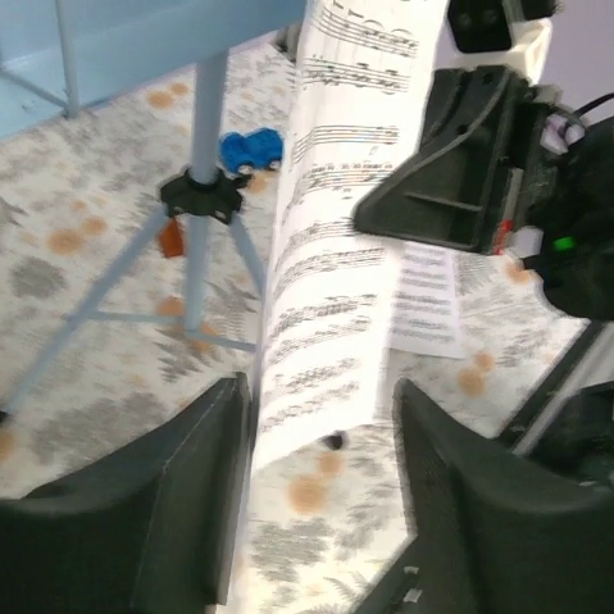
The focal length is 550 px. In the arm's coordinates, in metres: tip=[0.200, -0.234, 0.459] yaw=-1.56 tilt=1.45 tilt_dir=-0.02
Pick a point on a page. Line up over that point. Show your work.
Page: at (365, 51)
Going straight down, the gripper lands at: (200, 583)
Offset right in the image: about 0.020 m
Offset up in the image: about 0.160 m
Image right, in the arm's axes = (cos(yaw), sin(yaw)) = (cos(-1.56), sin(-1.56)) = (0.011, -1.000)
Image up, in the arm's axes = (-sin(yaw), cos(yaw)) = (1.000, 0.011)
Move = offset right * image right + offset up * image up = 0.020 * (0.011, -1.000) + 0.160 * (1.000, 0.011) = (0.160, -0.018) m
Goal = tip + move = (0.200, -0.234) + (0.160, -0.018) = (0.360, -0.252) m
Length of the move = sqrt(0.160^2 + (-0.018)^2) = 0.161 m
Lined up already (within 0.02 m)? 0.161 >= 0.02, so no
